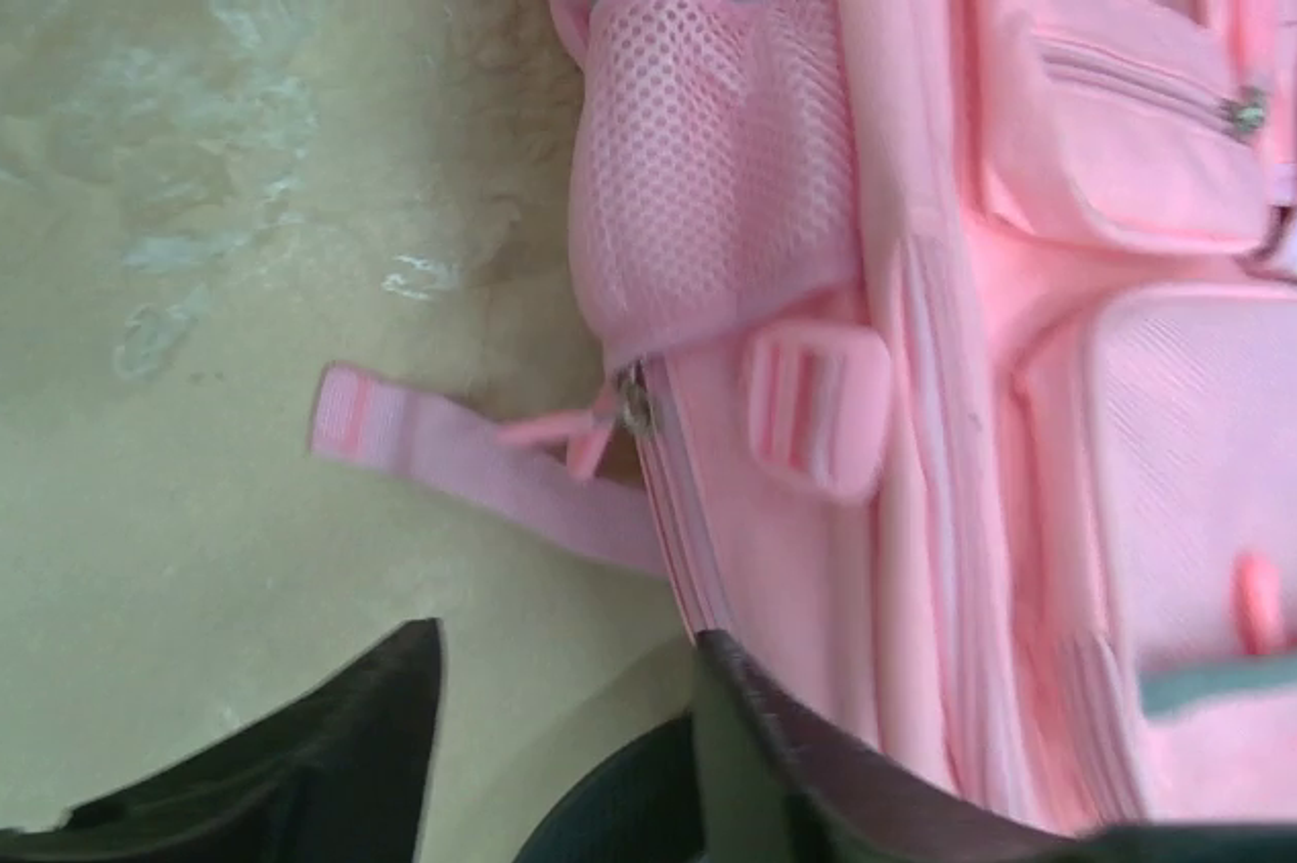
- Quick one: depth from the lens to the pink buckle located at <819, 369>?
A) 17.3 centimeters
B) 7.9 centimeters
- A
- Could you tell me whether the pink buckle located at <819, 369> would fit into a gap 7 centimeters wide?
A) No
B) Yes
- B
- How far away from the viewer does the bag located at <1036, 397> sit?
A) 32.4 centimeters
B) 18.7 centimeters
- B
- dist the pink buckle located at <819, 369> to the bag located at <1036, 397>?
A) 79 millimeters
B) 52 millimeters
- B
